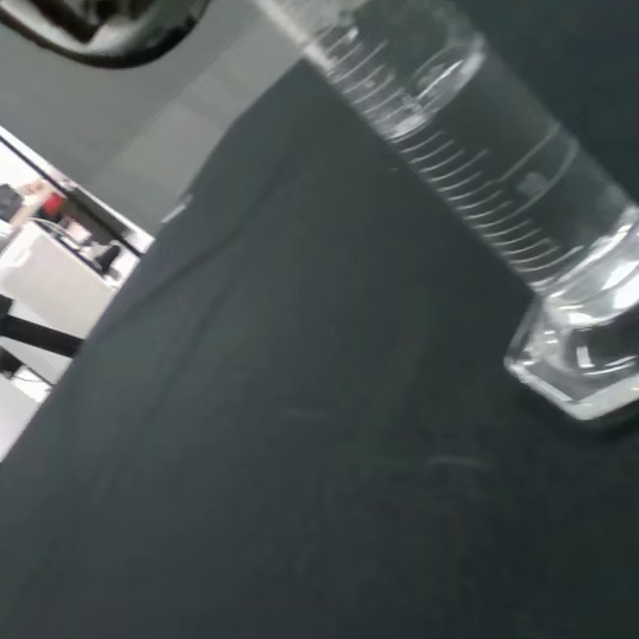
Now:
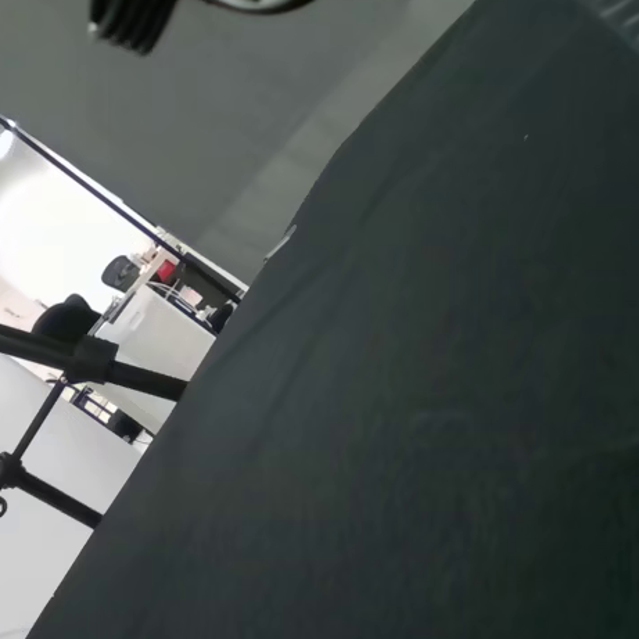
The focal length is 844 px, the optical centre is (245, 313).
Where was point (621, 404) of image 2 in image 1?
[431, 430]
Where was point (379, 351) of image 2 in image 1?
[260, 347]
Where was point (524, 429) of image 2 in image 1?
[365, 438]
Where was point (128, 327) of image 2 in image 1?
[12, 264]
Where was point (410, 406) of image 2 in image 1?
[283, 404]
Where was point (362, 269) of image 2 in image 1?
[250, 262]
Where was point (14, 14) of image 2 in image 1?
out of view
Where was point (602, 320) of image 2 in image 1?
[427, 358]
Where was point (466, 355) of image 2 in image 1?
[329, 366]
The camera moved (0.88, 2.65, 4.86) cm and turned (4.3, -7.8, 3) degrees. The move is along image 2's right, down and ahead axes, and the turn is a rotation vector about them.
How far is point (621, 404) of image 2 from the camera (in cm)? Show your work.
Match in image 1: (431, 430)
Lens distortion: small
Corrected for the turn = (431, 430) rotated by (-4.3, 7.8, -3) degrees = (567, 488)
Parallax in y = 488 - 404 = 84 px
Pixels from centre = 488 - 313 = 175 px
Depth = (focal length * move down - pixels from centre * move ahead) / parallax = (844 * 2.65 - 175 * 4.86) / 84 = (2236.6 - 850.5) / 84 = 1386.1 / 84 = 16.5 cm
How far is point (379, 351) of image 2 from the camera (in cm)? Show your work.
Match in image 1: (260, 347)
Lens distortion: small
Corrected for the turn = (260, 347) rotated by (-4.3, 7.8, -3) degrees = (380, 408)
Parallax in y = 408 - 351 = 57 px
Pixels from centre = 408 - 313 = 95 px
Depth = (focal length * move down - pixels from centre * move ahead) / parallax = (844 * 2.65 - 95 * 4.86) / 57 = (2236.6 - 461.7) / 57 = 1774.9 / 57 = 31.1 cm
